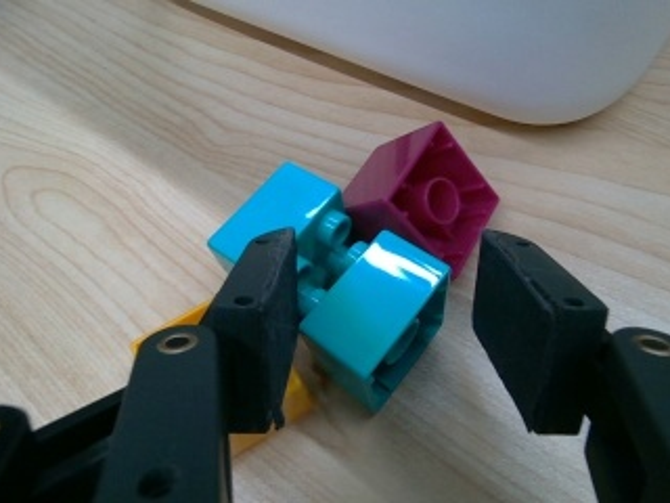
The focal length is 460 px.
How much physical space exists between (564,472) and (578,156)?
99 millimetres

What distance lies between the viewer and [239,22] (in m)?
0.219

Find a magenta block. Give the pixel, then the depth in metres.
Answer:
(426, 198), 0.121 metres

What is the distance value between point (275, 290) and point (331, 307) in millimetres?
14

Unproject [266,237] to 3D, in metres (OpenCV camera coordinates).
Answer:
(-0.014, -0.003, 0.093)

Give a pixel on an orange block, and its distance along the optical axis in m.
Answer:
(300, 397), 0.090 m

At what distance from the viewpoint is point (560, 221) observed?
0.138m

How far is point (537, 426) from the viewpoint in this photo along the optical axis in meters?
0.074

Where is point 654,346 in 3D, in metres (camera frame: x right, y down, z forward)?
(0.048, 0.014, 0.066)

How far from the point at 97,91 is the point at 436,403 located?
195 mm

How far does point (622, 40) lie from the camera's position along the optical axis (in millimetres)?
119

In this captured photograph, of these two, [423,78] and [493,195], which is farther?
[423,78]

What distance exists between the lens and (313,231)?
0.113 meters

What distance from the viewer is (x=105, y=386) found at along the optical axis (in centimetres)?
13.1

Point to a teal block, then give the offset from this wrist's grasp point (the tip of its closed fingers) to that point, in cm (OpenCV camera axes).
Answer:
[380,315], offset (-0.4, 0.5, -2.7)

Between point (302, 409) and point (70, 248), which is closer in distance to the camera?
point (302, 409)

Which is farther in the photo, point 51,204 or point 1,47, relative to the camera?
point 1,47

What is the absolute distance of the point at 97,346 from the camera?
13.9 cm

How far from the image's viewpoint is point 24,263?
160 millimetres

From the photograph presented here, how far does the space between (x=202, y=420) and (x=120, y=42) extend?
0.749 feet
